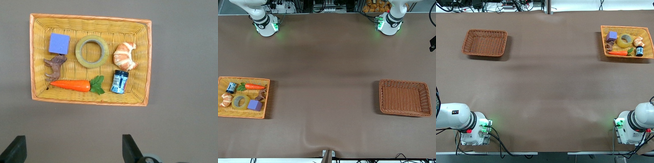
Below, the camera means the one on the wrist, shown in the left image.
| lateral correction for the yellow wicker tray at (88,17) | right |
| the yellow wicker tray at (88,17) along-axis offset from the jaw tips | 14.9 inches |
